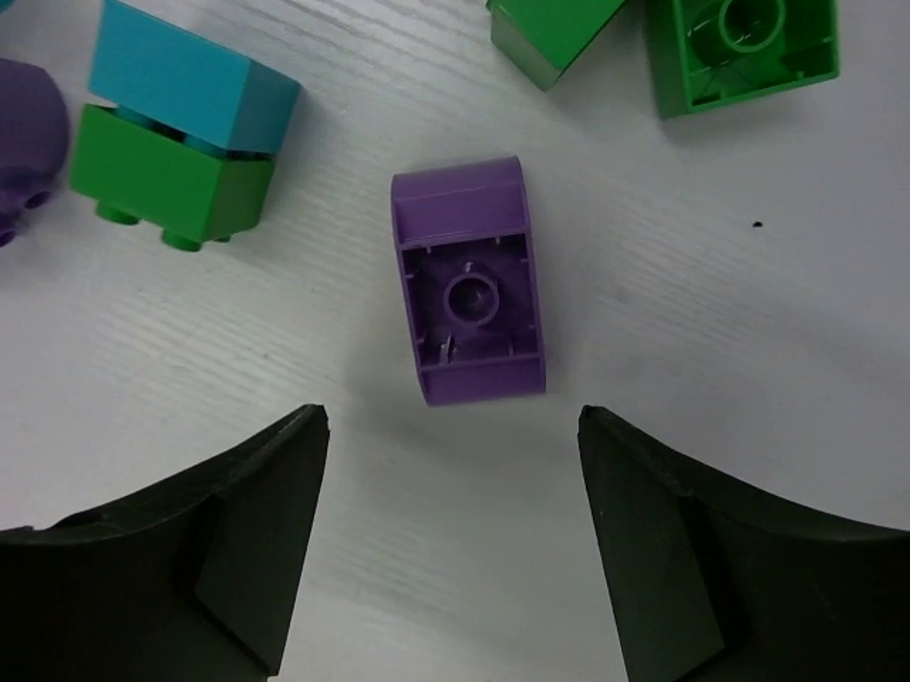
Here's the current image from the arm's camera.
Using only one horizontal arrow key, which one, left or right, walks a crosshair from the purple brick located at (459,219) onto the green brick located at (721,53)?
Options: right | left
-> right
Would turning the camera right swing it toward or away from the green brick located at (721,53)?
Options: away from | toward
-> toward
